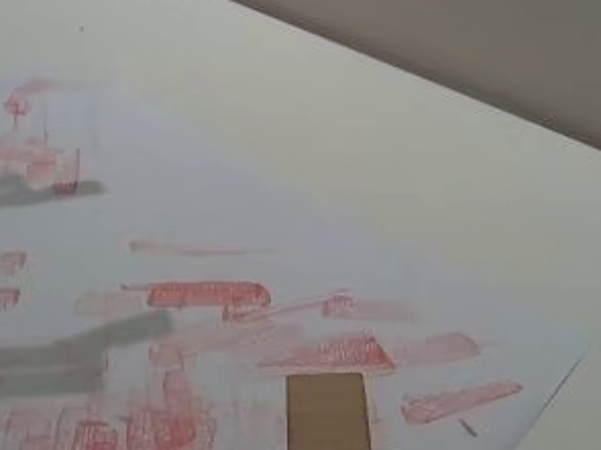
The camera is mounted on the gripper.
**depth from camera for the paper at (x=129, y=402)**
about 24.5 cm

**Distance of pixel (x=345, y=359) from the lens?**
about 26.5 cm

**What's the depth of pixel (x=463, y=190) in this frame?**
about 35.1 cm

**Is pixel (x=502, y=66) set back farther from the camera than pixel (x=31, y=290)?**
yes

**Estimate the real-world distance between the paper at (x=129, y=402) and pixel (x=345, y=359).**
about 7.1 cm

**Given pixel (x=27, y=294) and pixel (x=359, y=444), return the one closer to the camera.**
pixel (x=359, y=444)

